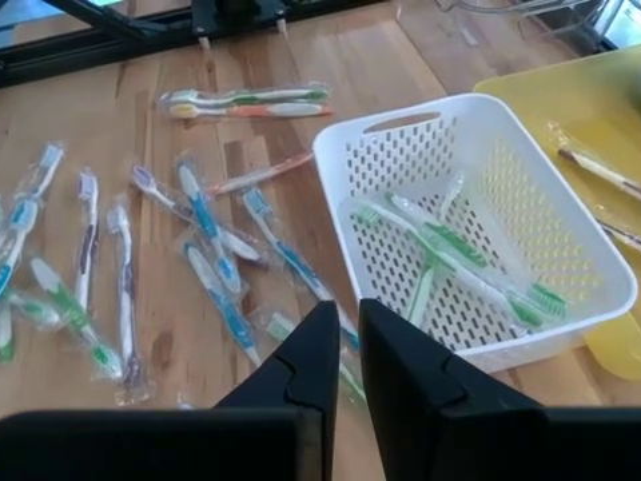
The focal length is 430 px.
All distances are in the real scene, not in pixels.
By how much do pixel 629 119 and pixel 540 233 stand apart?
21.0 centimetres

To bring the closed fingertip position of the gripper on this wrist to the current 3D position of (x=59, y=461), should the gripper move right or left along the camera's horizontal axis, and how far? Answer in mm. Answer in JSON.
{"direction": "left", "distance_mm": 30}

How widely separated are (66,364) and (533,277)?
1.183 feet

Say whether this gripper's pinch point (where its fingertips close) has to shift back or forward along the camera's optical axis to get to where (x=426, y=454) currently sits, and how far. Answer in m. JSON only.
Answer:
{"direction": "back", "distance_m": 0.048}

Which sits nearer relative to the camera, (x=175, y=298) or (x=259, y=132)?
(x=175, y=298)

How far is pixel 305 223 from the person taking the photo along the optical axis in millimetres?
385

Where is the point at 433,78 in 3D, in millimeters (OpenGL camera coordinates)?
(127, 183, -488)

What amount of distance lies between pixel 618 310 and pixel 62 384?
366mm

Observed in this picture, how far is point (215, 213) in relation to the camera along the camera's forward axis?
0.40 meters

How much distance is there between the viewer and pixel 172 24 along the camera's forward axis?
58.5 centimetres

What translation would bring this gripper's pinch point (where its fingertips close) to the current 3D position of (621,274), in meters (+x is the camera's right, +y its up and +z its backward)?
(0.155, 0.000, -0.127)

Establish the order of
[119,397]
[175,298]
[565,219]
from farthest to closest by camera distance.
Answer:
[175,298] → [119,397] → [565,219]

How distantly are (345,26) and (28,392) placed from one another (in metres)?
0.54

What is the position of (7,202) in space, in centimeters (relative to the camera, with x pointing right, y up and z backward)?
(-32.5, 4.0, -43.9)

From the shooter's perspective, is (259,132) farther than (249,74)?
No

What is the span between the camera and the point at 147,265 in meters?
0.38

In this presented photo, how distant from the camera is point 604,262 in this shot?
0.25m

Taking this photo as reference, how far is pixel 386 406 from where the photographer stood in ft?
0.26

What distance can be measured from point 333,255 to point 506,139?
159 mm

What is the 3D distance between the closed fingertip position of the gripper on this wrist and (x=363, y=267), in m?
0.24

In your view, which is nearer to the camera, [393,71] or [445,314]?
[445,314]

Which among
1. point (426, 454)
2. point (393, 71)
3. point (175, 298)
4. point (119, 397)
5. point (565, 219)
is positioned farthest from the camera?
point (393, 71)

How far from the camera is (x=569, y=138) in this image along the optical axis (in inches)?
15.95

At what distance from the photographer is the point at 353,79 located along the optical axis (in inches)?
19.78

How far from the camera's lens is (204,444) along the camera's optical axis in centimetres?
3.5

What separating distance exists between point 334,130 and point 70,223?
0.28 m

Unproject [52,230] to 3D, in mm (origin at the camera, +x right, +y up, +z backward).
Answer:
(-259, 10, -411)
